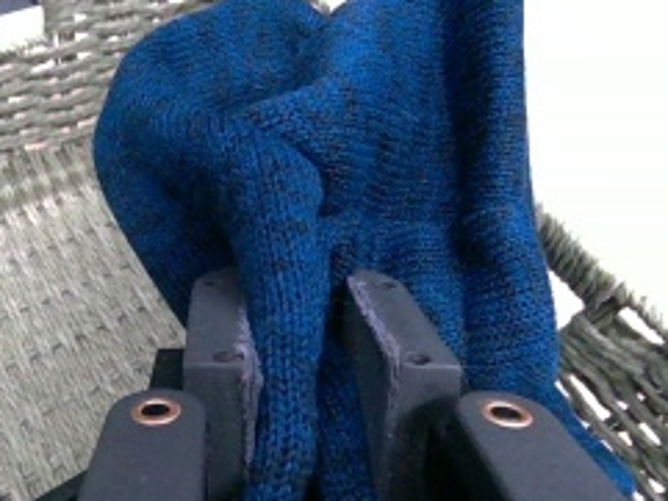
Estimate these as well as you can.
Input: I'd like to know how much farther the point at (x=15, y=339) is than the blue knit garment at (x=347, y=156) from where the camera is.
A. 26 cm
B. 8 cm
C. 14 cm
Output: C
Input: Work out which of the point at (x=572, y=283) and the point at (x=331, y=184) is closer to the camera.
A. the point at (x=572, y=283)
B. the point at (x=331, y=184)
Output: B
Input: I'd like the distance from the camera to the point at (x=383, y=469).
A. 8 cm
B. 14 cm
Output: A
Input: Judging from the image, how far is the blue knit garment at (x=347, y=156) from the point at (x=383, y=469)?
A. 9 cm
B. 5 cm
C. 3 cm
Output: B
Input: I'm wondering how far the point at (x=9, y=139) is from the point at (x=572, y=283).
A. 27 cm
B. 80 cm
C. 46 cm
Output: A
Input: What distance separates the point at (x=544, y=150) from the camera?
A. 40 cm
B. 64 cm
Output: A
